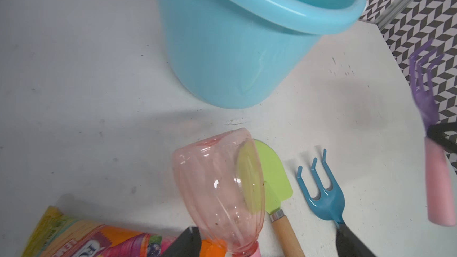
The pink translucent spray bottle near (208, 158) stays where it is. Does the handle near (295, 256) need to be moved left or right to reach it?
[a] left [b] right
a
Quick one: in the image, is the pink translucent spray bottle near (208, 158) down or up from the handle near (295, 256)?
[a] down [b] up
b
